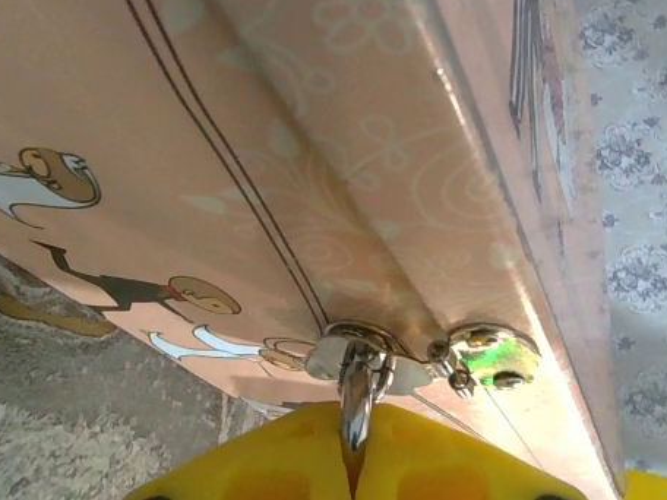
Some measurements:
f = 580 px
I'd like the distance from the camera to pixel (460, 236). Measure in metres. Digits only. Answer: 0.065
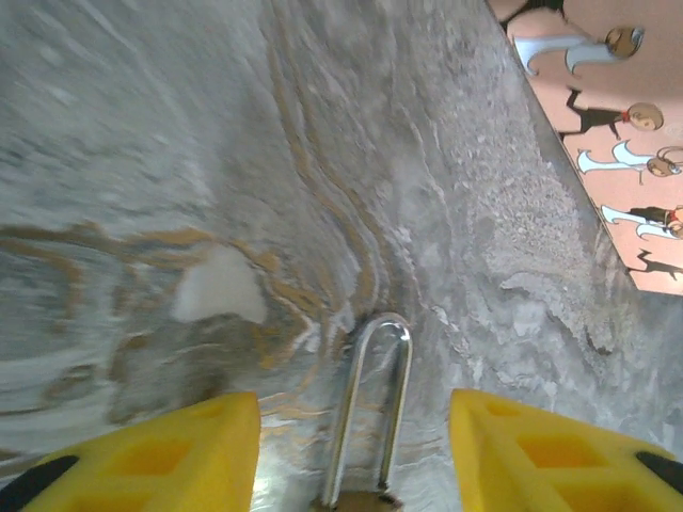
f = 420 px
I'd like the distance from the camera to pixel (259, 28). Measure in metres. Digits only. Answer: 0.095
